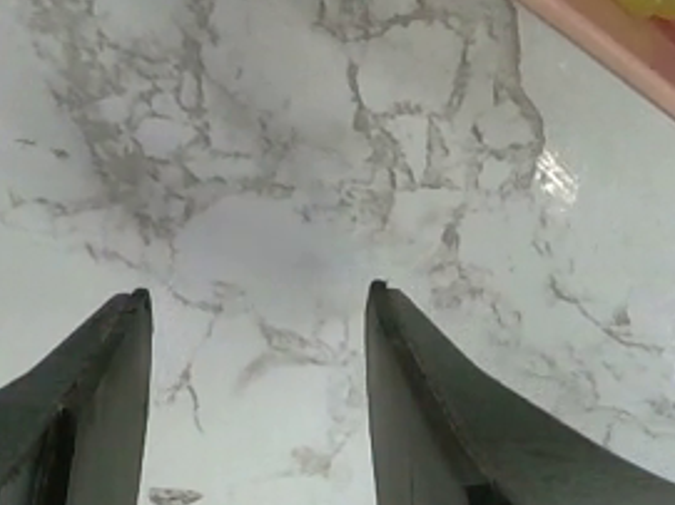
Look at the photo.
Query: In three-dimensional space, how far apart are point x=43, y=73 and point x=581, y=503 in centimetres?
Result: About 11.0 centimeters.
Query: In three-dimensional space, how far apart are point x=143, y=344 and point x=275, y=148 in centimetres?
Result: About 3.9 centimeters.
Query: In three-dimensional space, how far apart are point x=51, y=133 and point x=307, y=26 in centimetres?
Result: About 4.6 centimeters.
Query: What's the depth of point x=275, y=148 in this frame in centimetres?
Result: About 15.5 centimeters.
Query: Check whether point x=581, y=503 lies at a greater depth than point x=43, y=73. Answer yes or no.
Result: No.
